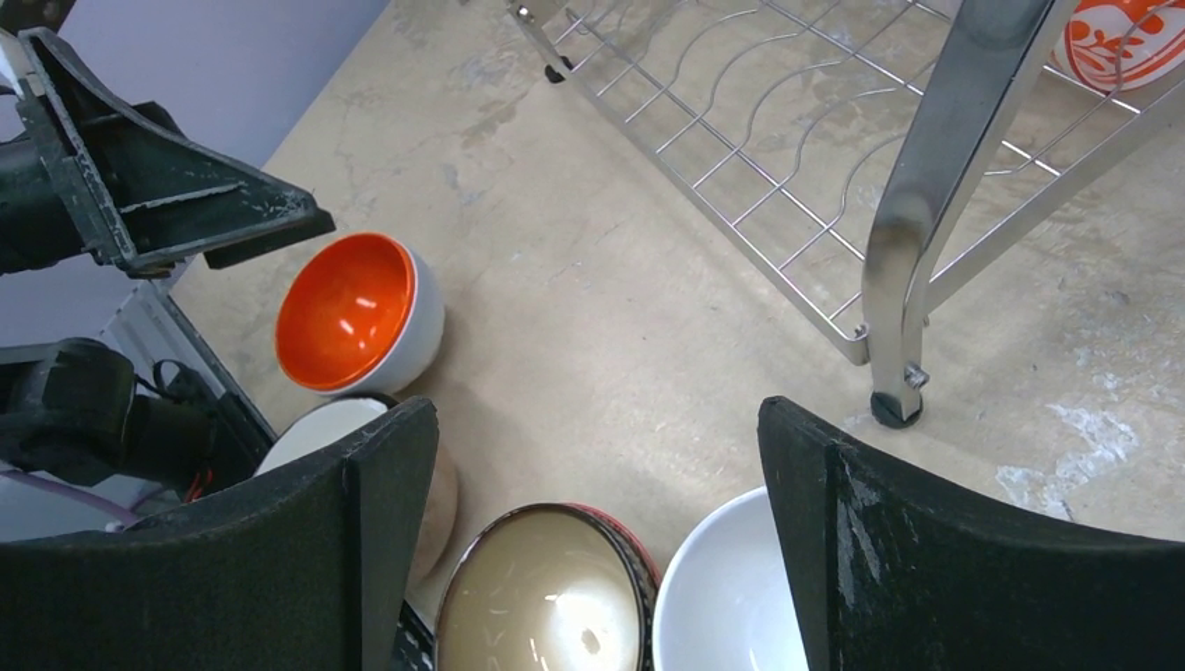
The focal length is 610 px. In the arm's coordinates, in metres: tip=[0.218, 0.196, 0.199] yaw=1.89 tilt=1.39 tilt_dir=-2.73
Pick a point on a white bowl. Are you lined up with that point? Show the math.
White bowl: pixel (725, 622)
Going straight down, the gripper lands at: (724, 496)
Gap right in the picture: about -0.013 m
Gap up in the picture: about -0.043 m
Picture right, in the arm's axes = (cos(yaw), sin(yaw)) = (cos(1.89), sin(1.89)) = (-0.314, 0.949)
Picture up, in the arm's axes = (-sin(yaw), cos(yaw)) = (-0.949, -0.314)
Move = gap right * picture right + gap up * picture up = -0.013 * (-0.314, 0.949) + (-0.043) * (-0.949, -0.314) = (0.045, 0.001) m
New position = tip + move = (0.218, 0.196) + (0.045, 0.001) = (0.263, 0.197) m
Length of the move = sqrt(0.045^2 + 0.001^2) = 0.045 m
Lined up (within 0.02 m)? 0.045 >= 0.02, so no
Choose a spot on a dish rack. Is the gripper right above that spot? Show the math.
Dish rack: pixel (850, 122)
Going straight down, the gripper lands at: (724, 496)
Gap right in the picture: about 0.079 m
Gap up in the picture: about 0.234 m
Picture right, in the arm's axes = (cos(yaw), sin(yaw)) = (cos(1.89), sin(1.89)) = (-0.314, 0.949)
Picture up, in the arm's axes = (-sin(yaw), cos(yaw)) = (-0.949, -0.314)
Move = gap right * picture right + gap up * picture up = 0.079 * (-0.314, 0.949) + 0.234 * (-0.949, -0.314) = (-0.247, 0.001) m
New position = tip + move = (0.218, 0.196) + (-0.247, 0.001) = (-0.029, 0.197) m
Length of the move = sqrt((-0.247)^2 + 0.001^2) = 0.247 m
Lined up (within 0.02 m)? 0.247 >= 0.02, so no
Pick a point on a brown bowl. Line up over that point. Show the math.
Brown bowl: pixel (554, 586)
Going straight down, the gripper lands at: (724, 496)
Gap right in the picture: about -0.106 m
Gap up in the picture: about -0.024 m
Picture right, in the arm's axes = (cos(yaw), sin(yaw)) = (cos(1.89), sin(1.89)) = (-0.314, 0.949)
Picture up, in the arm's axes = (-sin(yaw), cos(yaw)) = (-0.949, -0.314)
Move = gap right * picture right + gap up * picture up = -0.106 * (-0.314, 0.949) + (-0.024) * (-0.949, -0.314) = (0.056, -0.093) m
New position = tip + move = (0.218, 0.196) + (0.056, -0.093) = (0.274, 0.103) m
Length of the move = sqrt(0.056^2 + (-0.093)^2) = 0.109 m
Lined up already (within 0.02 m)? 0.109 >= 0.02, so no
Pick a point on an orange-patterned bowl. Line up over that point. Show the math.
Orange-patterned bowl: pixel (1121, 45)
Going straight down, the gripper lands at: (724, 496)
Gap right in the picture: about 0.188 m
Gap up in the picture: about 0.181 m
Picture right, in the arm's axes = (cos(yaw), sin(yaw)) = (cos(1.89), sin(1.89)) = (-0.314, 0.949)
Picture up, in the arm's axes = (-sin(yaw), cos(yaw)) = (-0.949, -0.314)
Move = gap right * picture right + gap up * picture up = 0.188 * (-0.314, 0.949) + 0.181 * (-0.949, -0.314) = (-0.231, 0.122) m
New position = tip + move = (0.218, 0.196) + (-0.231, 0.122) = (-0.013, 0.318) m
Length of the move = sqrt((-0.231)^2 + 0.122^2) = 0.261 m
Lined up already (within 0.02 m)? 0.261 >= 0.02, so no
